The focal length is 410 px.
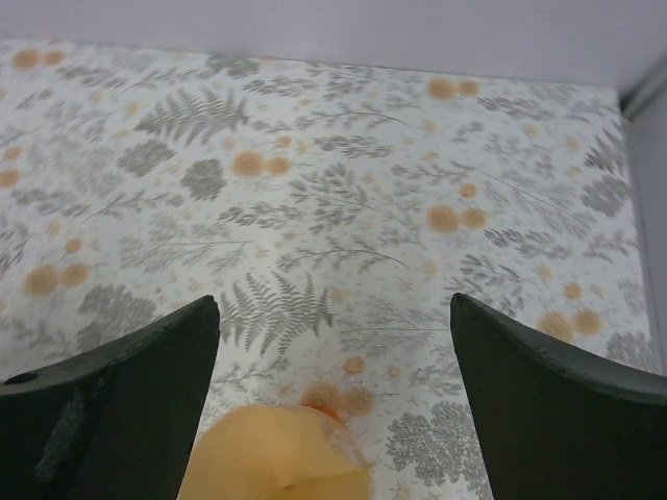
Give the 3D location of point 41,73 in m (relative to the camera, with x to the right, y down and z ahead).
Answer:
(-0.434, -0.265, 0.591)

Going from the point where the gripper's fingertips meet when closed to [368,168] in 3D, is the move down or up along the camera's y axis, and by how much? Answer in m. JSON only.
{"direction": "up", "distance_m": 0.133}

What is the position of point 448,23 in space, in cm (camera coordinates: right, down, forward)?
(14.1, -29.4, 51.4)

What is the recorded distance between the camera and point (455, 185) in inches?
20.84

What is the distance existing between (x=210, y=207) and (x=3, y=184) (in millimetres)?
279

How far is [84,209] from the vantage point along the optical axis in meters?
0.52

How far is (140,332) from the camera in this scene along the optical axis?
0.11 m

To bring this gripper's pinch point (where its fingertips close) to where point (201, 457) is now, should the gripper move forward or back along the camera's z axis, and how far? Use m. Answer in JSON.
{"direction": "forward", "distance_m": 0.079}

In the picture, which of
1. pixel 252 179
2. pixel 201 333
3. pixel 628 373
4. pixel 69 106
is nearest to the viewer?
pixel 628 373

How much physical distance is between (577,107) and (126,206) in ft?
2.06

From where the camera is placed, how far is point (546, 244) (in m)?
0.50

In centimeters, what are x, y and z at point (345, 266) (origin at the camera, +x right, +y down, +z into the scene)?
(0.9, 1.4, 49.4)

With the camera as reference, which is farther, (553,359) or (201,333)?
(201,333)

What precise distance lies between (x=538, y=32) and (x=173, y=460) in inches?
23.88

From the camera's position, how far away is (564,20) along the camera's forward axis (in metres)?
0.49

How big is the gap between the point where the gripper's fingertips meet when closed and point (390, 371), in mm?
330

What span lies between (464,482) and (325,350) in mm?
197

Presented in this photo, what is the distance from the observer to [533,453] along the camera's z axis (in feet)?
0.29

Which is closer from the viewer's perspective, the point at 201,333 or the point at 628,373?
the point at 628,373

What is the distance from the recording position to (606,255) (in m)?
0.50

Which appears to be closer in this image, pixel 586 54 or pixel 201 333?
pixel 201 333

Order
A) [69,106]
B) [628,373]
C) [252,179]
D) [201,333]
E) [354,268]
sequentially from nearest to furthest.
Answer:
1. [628,373]
2. [201,333]
3. [354,268]
4. [252,179]
5. [69,106]

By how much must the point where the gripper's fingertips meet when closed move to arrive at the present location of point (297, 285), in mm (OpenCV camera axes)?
(-46, 18, 337)

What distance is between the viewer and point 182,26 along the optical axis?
0.56 metres

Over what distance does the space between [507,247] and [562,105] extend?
0.24m

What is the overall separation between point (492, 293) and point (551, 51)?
0.34 meters

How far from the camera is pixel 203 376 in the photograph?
0.13 metres
